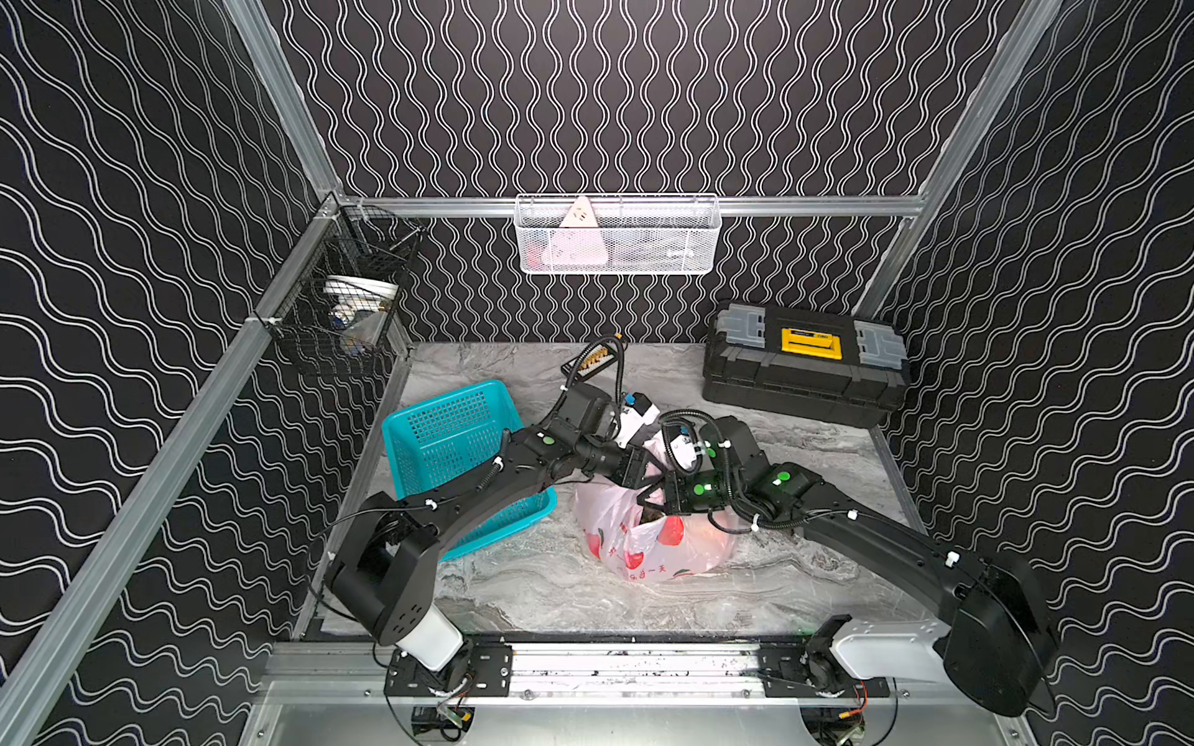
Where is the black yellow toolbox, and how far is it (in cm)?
(863, 362), 95.5 cm
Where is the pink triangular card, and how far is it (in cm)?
(564, 247), 88.9 cm
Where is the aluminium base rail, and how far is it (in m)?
(578, 672), 0.769 m
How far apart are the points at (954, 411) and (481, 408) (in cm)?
94.4
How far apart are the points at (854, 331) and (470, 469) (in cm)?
87.7
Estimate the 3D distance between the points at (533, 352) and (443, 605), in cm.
63.1
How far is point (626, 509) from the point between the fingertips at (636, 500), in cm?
3.4
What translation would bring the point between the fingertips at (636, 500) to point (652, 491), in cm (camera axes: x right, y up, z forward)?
2.4, 2.0, -2.2
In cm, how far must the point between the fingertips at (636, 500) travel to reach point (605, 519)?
7.3
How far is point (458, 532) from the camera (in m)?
0.498
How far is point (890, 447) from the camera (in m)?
1.089
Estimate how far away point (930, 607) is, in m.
0.460
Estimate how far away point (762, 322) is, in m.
1.034
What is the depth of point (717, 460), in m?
0.639
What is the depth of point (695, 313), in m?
1.198
